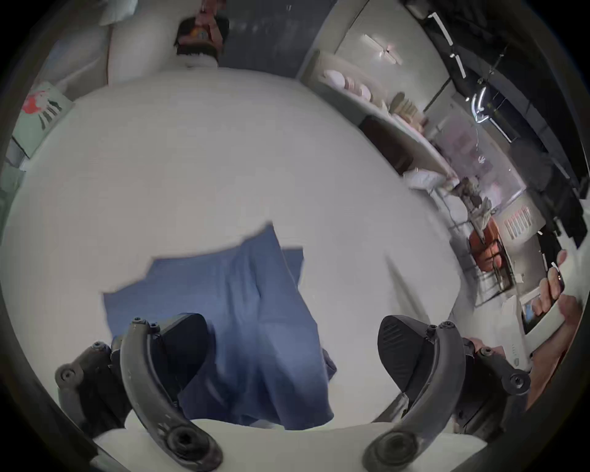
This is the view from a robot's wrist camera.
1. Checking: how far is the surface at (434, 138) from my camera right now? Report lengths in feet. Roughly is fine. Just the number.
12
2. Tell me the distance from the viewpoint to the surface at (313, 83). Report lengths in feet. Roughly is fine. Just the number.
6
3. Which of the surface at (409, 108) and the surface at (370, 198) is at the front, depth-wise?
surface at (370, 198)
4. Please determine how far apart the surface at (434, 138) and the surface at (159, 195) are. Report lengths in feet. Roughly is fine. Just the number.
21
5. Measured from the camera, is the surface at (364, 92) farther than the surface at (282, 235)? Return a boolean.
True
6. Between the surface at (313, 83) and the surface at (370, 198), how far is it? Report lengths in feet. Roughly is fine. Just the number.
9
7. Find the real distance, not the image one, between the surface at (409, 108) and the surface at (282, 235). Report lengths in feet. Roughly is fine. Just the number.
17
